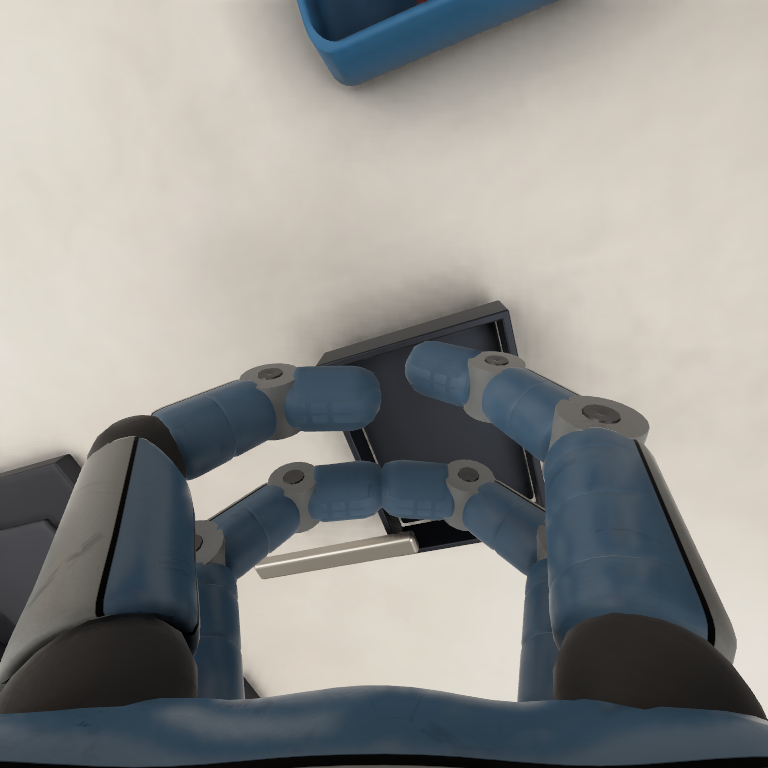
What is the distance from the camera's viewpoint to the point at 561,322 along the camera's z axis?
0.20 m

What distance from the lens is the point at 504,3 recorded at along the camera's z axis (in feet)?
0.44

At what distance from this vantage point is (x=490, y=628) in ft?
1.01

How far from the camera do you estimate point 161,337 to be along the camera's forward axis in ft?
0.74

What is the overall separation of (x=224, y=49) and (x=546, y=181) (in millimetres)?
157

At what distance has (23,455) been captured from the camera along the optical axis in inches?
10.75

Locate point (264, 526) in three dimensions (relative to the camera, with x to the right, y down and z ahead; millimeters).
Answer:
(-34, 40, 104)

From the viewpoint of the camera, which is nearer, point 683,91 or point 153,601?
point 153,601

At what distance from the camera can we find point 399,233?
0.19m

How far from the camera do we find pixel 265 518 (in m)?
0.10

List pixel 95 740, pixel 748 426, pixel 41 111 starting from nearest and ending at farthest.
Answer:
pixel 95 740 < pixel 41 111 < pixel 748 426

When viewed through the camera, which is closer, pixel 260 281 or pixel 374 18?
pixel 374 18

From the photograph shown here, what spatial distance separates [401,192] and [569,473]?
16.2 cm

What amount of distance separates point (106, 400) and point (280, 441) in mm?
119

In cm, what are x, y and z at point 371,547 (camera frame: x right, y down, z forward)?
(-0.7, 9.8, 22.1)

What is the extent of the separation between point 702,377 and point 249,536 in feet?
0.80

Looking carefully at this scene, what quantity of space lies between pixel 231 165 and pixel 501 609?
0.35m

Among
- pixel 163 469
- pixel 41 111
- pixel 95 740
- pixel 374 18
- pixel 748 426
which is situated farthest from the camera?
pixel 748 426

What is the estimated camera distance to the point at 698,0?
14.5cm

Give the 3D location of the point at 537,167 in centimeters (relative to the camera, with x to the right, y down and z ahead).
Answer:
(7.1, -10.1, 17.2)

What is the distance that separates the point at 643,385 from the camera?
0.693 ft

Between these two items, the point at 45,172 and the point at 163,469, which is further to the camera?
the point at 45,172

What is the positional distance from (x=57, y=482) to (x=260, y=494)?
0.822 ft
